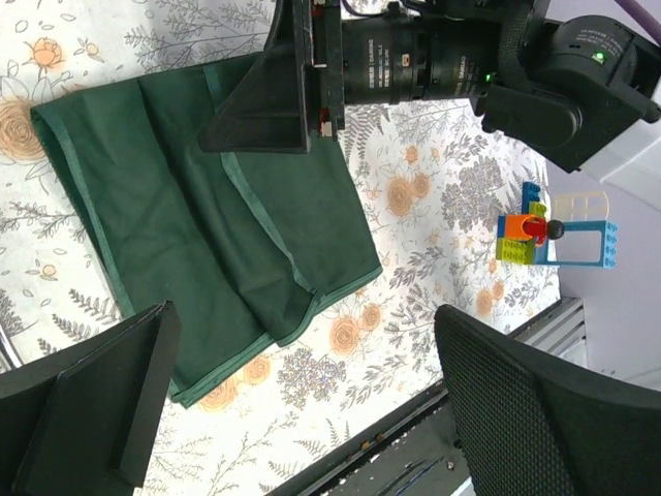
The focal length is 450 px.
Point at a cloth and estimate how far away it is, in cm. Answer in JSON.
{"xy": [229, 235], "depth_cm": 36.9}
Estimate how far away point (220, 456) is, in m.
0.37
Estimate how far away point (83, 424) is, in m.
0.09
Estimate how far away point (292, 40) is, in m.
0.27
